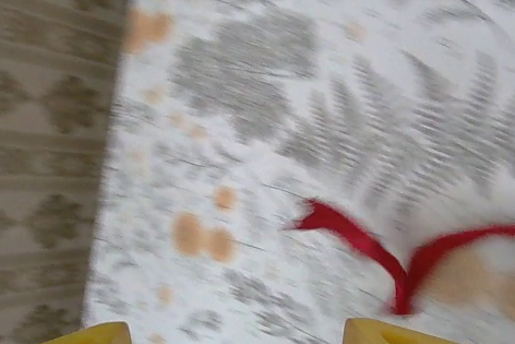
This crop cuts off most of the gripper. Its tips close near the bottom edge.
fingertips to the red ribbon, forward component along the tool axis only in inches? 5.3
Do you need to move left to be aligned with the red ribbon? No.
